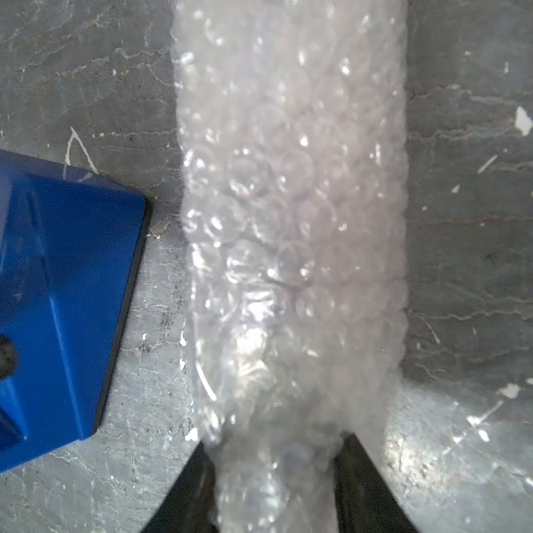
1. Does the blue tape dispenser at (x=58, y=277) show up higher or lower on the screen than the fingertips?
Higher
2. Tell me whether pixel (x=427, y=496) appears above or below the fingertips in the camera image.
Below
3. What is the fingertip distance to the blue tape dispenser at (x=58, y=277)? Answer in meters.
About 0.120 m
